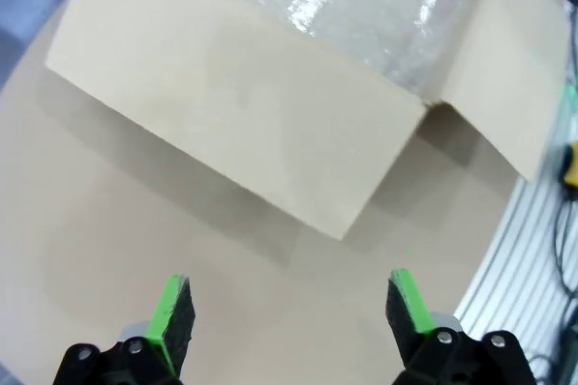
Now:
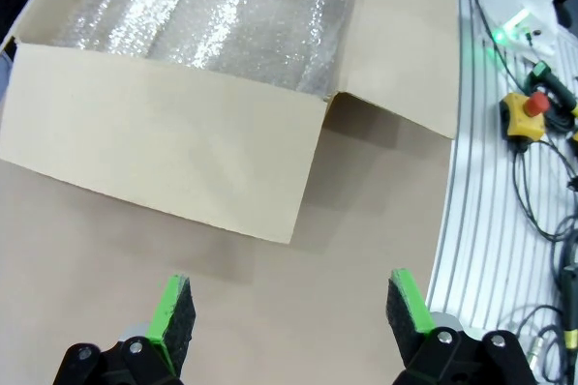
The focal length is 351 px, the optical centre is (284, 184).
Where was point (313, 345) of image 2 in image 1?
[328, 341]
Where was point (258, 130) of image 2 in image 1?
[348, 116]
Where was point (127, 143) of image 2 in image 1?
[198, 88]
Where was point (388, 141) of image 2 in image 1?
[462, 158]
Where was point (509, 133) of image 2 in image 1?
[566, 179]
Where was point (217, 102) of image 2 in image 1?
[311, 72]
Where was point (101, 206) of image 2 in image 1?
[149, 143]
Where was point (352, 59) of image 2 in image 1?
[463, 70]
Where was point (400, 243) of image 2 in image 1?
[442, 264]
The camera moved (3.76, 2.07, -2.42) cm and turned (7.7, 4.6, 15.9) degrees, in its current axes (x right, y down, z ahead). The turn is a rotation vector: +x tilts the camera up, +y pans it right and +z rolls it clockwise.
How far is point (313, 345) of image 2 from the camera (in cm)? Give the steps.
Same point in image 1: (328, 341)
Lens distortion: too large to triangulate
Depth by eye ≈ 33.3 cm
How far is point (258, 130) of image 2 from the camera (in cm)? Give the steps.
Same point in image 1: (348, 116)
Lens distortion: small
Corrected for the turn = (348, 116) rotated by (-7.7, -4.6, -15.9) degrees = (305, 153)
Disparity in x = 305 − 258 = 47 px
Pixels from centre = 305 − 284 = 21 px
Depth = (focal length × move right − pixels from centre × move ahead) ÷ disparity = (351 × 3.76 − 21 × (-2.42)) ÷ 47 = (1319.76 − (-50.82)) ÷ 47 = 1370.58 ÷ 47 = 29.2 cm
